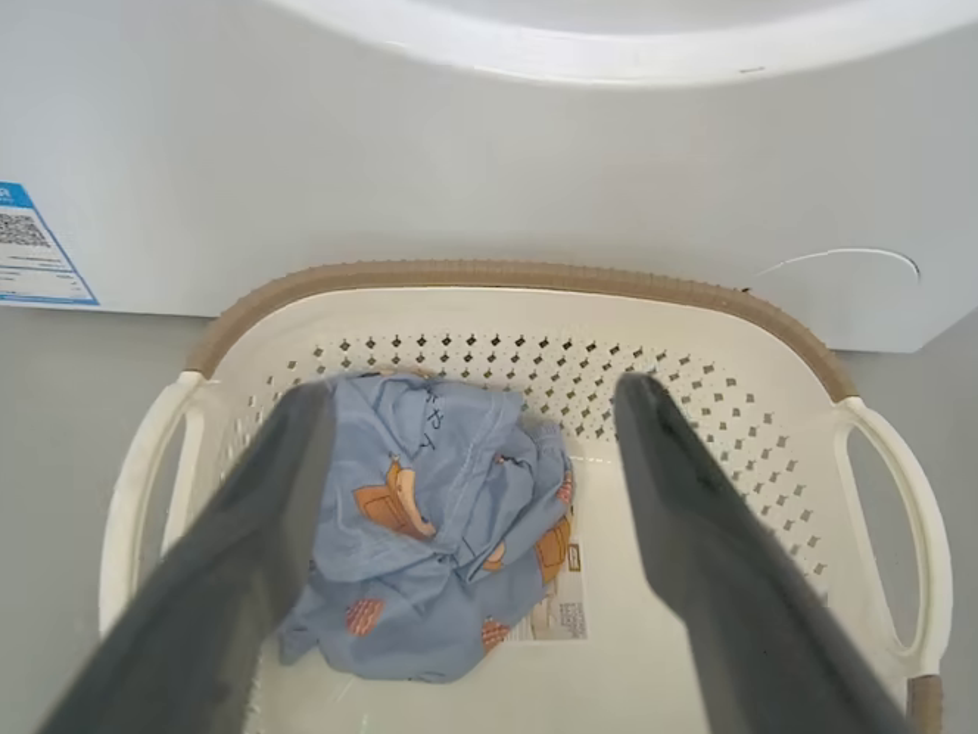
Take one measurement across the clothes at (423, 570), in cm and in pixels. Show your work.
True span ≈ 13.5 cm
Endpoints: (412, 679), (444, 377)
Span in pixels = sqrt((444 - 412)^2 + (679 - 377)^2) = 304 px
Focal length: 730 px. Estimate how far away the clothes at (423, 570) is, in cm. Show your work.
Distance from the camera = focal length * true span / span in pixels = 730 * 13.5 / 304 = 32.4 cm
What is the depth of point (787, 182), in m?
0.312
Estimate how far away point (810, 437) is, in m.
0.318
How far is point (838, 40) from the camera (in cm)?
25.6
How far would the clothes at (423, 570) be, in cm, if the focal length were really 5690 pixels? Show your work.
Distance from the camera = focal length * true span / span in pixels = 5690 * 13.5 / 304 = 252.7 cm
